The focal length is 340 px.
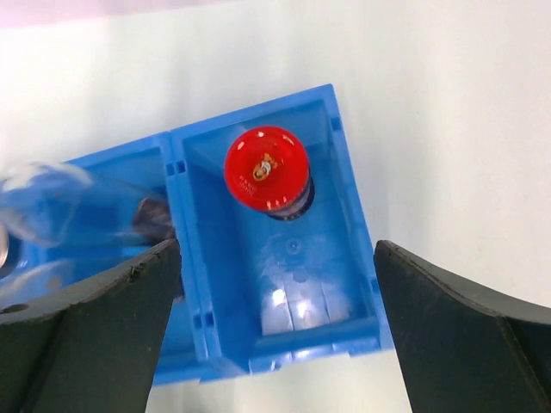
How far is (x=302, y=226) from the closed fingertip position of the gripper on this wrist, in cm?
23.7

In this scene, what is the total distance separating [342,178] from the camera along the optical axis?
0.905ft

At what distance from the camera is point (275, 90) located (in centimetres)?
41.0

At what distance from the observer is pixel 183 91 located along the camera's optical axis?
16.92 inches

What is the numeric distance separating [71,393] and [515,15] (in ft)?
1.65

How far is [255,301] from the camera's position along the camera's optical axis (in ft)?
1.25

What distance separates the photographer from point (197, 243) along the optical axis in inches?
11.36

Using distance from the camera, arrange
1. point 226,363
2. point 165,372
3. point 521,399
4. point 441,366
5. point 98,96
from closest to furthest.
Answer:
point 521,399
point 441,366
point 226,363
point 165,372
point 98,96

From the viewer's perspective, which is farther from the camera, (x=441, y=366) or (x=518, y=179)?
(x=518, y=179)

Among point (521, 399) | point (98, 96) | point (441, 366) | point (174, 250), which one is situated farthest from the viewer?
point (98, 96)

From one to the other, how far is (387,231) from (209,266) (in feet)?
0.65

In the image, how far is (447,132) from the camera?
373 millimetres

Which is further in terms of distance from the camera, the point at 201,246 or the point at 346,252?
the point at 346,252

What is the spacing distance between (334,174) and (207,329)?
206 mm

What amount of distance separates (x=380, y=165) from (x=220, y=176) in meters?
0.18

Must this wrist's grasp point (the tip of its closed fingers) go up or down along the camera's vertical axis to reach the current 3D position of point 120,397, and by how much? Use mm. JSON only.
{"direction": "down", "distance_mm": 37}

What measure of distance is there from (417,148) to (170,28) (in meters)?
0.35

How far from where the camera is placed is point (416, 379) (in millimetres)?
106

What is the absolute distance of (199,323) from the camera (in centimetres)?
28.1

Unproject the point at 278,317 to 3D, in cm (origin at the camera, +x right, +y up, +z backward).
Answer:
(-0.1, -12.2, -37.7)

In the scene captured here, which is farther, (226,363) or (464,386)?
(226,363)

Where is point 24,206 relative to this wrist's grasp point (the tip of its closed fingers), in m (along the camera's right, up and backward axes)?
(-0.156, 0.018, -0.055)

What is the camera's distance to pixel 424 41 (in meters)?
0.39

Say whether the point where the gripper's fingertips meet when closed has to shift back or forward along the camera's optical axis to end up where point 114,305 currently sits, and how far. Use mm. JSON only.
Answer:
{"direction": "back", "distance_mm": 58}

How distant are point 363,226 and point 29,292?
23.5 cm

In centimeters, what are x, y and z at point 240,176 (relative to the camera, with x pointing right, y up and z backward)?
(-3.0, 2.4, -26.0)

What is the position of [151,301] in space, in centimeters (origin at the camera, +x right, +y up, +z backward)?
(-4.5, -3.3, -11.7)
